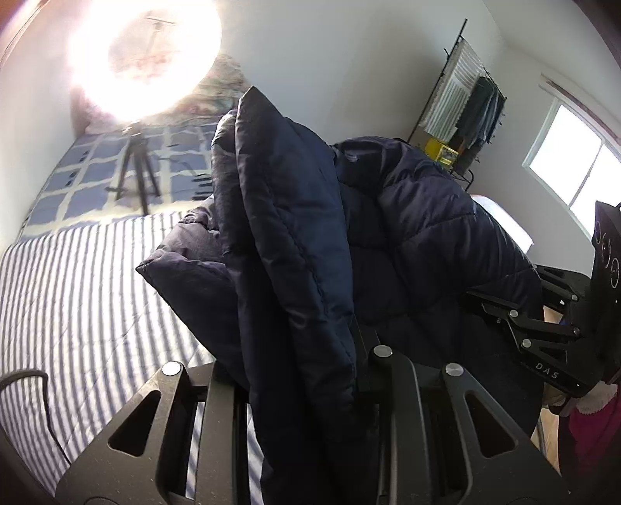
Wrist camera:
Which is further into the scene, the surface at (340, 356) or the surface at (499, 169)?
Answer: The more distant is the surface at (499, 169).
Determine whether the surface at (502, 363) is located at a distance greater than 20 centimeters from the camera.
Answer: no
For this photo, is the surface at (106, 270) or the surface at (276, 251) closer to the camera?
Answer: The surface at (276, 251) is nearer.
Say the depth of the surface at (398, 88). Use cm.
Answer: Somewhere near 152.5 centimeters.
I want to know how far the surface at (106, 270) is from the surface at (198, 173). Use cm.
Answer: Around 39.3 centimeters, point to point.
